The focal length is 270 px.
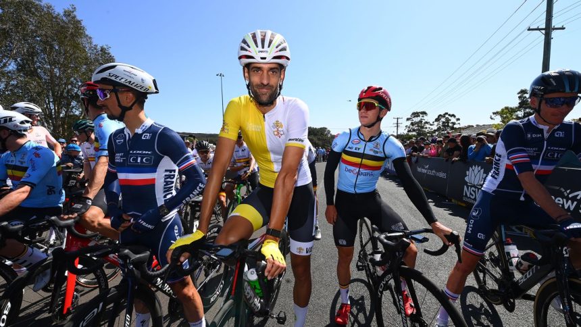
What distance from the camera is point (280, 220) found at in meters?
1.95

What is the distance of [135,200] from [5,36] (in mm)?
28930

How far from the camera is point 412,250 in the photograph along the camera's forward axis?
2725 mm

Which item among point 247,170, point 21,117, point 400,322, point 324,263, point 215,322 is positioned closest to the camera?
point 215,322

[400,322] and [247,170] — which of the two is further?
[247,170]

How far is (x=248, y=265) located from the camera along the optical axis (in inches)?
93.7

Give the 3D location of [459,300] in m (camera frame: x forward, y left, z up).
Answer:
(3.39, -2.13, -1.72)

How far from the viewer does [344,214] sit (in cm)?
322

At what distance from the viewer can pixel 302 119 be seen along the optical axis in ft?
7.77

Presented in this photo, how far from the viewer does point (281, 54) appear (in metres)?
2.28

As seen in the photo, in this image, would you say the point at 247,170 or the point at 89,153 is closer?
the point at 89,153

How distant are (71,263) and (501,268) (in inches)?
168

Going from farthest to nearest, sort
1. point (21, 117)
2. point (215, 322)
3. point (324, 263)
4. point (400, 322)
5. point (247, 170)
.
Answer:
point (247, 170) → point (324, 263) → point (21, 117) → point (400, 322) → point (215, 322)

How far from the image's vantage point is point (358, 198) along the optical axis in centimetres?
320

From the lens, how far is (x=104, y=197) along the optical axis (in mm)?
3010

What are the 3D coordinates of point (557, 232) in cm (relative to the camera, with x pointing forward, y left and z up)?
(213, -211, -55)

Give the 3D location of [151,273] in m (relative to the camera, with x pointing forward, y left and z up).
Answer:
(1.67, 0.86, -0.68)

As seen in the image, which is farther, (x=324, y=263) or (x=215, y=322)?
(x=324, y=263)

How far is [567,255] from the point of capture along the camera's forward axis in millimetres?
2186

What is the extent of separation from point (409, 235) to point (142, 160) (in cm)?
239

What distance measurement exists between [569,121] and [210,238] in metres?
4.55

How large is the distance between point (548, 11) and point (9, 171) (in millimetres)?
23181

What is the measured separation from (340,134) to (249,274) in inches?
87.4
